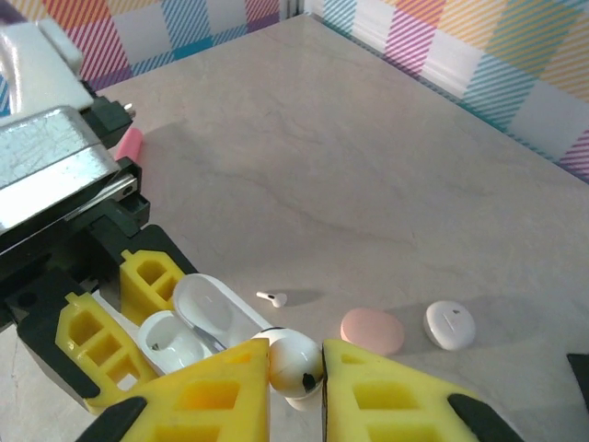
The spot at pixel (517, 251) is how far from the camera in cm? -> Roughly 42.6 centimetres from the viewpoint.
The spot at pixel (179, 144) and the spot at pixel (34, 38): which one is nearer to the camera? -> The spot at pixel (34, 38).
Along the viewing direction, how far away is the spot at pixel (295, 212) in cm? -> It's roughly 45.6 centimetres from the lens.
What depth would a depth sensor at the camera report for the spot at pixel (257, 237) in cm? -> 43.4 centimetres from the camera.
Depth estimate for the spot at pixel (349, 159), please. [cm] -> 51.1 centimetres or so.
